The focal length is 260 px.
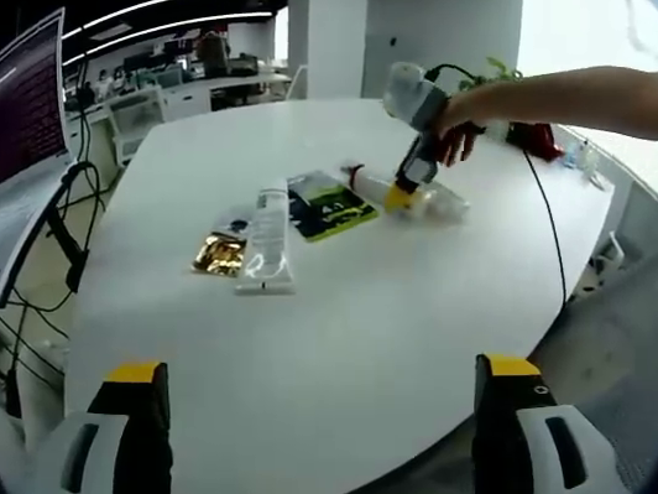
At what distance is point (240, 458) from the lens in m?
0.14

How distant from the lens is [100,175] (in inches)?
64.11

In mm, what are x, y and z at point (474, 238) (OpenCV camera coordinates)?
(217, -12, 348)

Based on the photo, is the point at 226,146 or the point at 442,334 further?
the point at 226,146

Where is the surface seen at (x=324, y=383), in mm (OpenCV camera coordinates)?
(-3, 111, 195)

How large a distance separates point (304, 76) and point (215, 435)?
3023 millimetres

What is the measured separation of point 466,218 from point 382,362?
0.29 meters

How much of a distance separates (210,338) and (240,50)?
18.225ft

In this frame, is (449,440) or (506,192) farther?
(506,192)

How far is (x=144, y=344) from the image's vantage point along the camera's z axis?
19.7 cm

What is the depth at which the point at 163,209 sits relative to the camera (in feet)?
1.19

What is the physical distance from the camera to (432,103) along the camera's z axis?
257mm

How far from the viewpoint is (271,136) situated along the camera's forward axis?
2.065 feet

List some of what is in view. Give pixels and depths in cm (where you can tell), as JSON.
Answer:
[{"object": "green plant", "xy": [501, 72], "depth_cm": 78.4}, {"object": "bottle", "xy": [370, 188], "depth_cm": 39.6}, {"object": "table", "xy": [328, 353], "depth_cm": 21.5}, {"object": "monitor", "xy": [14, 103]}]

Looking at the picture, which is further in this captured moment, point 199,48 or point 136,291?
point 199,48

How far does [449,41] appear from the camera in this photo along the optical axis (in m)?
2.00

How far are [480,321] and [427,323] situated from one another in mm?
65

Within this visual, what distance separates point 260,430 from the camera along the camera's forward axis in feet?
0.52
